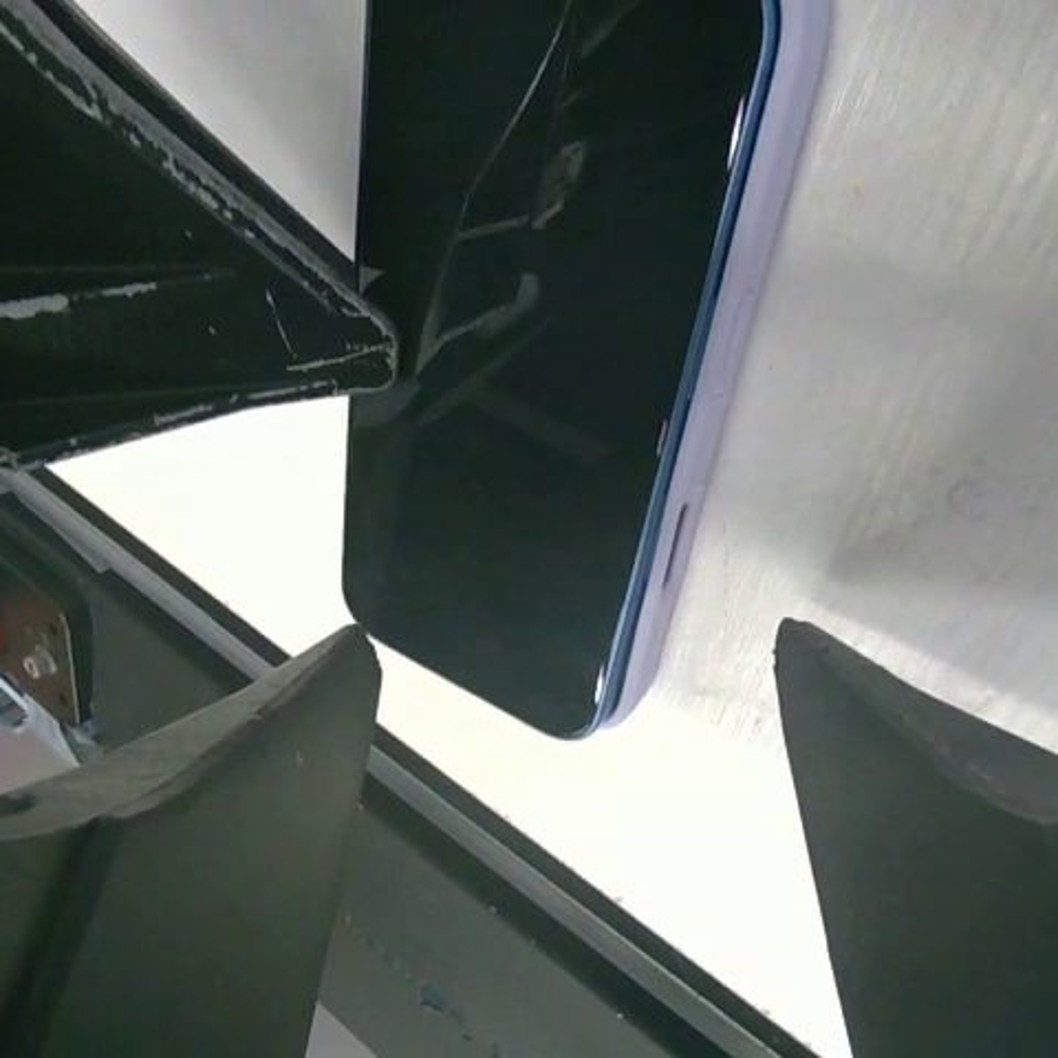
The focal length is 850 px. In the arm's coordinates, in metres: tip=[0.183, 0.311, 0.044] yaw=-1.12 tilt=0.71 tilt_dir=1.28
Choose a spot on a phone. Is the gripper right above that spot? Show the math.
Phone: pixel (538, 331)
Spot straight below the gripper: (639, 586)
Error right in the picture ≈ -0.021 m
Error up in the picture ≈ 0.048 m
Picture right, in the arm's axes = (cos(yaw), sin(yaw)) = (cos(-1.12), sin(-1.12)) = (0.436, -0.900)
Picture up, in the arm's axes = (-sin(yaw), cos(yaw)) = (0.900, 0.436)
Move = error right · picture right + error up · picture up = -0.021 · (0.436, -0.900) + 0.048 · (0.900, 0.436) = (0.034, 0.040) m
New position = tip + move = (0.183, 0.311) + (0.034, 0.040) = (0.217, 0.351) m
Distance to move = √(0.034² + 0.040²) = 0.052 m
Lined up (within 0.02 m)? 0.052 ≥ 0.02, so no
